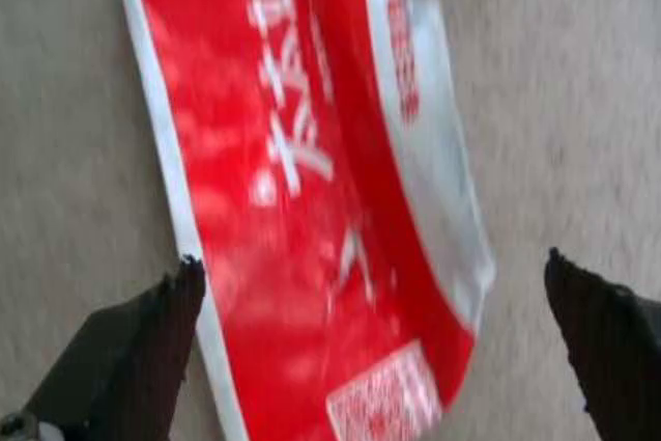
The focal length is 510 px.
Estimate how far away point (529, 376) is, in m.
0.26
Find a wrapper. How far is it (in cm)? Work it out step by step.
Pixel: (308, 226)
Edges: (174, 234), (468, 169)
Size in the image = √((468 − 174)² + (234 − 169)²) = 301 px
True size ≈ 9.6 cm
Distance = focal length × true size ÷ size in the image = 510 × 9.6 ÷ 301 = 16.3 cm
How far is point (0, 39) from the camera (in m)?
0.16
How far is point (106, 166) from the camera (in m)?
0.17
